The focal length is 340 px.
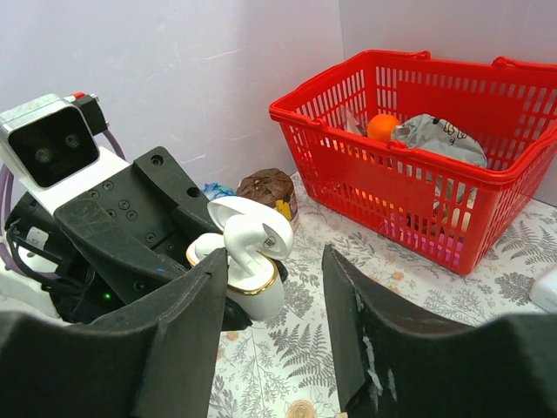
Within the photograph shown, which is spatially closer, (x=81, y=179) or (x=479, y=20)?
(x=81, y=179)

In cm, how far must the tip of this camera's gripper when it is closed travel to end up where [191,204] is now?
7.8

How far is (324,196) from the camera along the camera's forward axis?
745 millimetres

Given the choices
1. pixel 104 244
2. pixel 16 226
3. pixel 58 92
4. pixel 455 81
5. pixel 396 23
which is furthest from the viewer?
pixel 396 23

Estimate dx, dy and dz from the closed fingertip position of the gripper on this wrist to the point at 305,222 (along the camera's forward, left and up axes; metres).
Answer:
(0.607, -0.059, -0.002)

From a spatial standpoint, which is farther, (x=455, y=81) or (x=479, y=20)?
(x=455, y=81)

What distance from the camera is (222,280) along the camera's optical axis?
0.440 ft

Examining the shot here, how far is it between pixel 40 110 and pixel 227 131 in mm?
627

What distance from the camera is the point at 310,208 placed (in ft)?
2.581

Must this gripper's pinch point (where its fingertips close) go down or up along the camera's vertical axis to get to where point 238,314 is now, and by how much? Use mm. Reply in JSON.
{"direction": "down", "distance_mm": 26}

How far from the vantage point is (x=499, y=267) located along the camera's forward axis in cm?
56.6

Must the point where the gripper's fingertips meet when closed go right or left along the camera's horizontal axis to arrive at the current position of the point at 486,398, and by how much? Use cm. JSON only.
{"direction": "right", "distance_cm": 2.6}

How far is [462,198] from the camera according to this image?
45.9cm

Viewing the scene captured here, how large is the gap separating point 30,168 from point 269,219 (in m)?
0.145

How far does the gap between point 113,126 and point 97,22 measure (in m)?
0.178

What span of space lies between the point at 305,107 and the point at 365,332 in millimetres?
686

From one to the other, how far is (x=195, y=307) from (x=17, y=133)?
15.7cm

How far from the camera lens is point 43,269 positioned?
31.0cm

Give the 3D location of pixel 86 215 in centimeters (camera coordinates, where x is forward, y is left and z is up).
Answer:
(18.6, 10.5, -0.1)

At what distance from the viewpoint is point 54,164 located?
20.1cm

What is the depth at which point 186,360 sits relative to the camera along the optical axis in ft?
0.280

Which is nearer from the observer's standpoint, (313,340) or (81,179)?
(81,179)

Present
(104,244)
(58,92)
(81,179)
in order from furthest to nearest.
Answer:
(58,92) > (81,179) > (104,244)

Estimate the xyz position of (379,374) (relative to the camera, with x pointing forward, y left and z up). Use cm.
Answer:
(6.9, -2.1, -3.3)

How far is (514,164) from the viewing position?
1.271 ft

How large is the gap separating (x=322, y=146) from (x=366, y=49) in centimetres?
37.3

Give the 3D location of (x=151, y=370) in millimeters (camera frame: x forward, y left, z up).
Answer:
(63, 23, -29)
